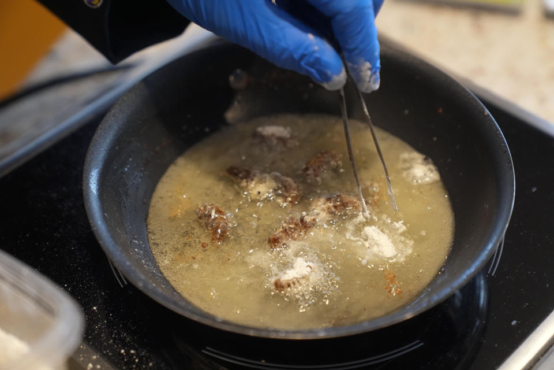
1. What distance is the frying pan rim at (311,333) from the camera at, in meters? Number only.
0.400
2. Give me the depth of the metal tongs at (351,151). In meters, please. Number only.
0.519
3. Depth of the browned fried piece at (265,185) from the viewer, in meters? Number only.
0.527
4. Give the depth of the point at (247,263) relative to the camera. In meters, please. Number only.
0.484
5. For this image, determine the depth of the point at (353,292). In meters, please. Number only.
0.465
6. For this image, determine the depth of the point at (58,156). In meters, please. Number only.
0.556
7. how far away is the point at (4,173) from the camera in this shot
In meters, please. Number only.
0.545
